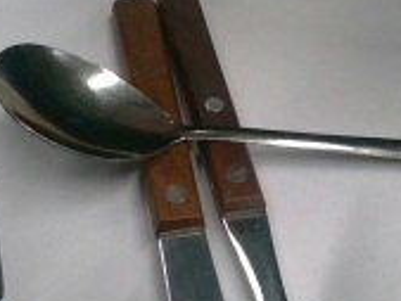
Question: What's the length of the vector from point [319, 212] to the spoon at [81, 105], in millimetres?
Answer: Somewhere around 75 millimetres.

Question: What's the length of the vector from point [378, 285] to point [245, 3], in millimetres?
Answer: Somewhere around 126 millimetres.

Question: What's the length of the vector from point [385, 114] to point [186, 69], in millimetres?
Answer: Somewhere around 72 millimetres.

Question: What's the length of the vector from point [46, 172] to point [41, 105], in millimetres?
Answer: Somewhere around 30 millimetres.

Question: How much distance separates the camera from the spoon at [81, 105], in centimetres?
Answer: About 13.7 centimetres from the camera.

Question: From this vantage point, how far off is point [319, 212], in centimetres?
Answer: 15.2 centimetres from the camera.

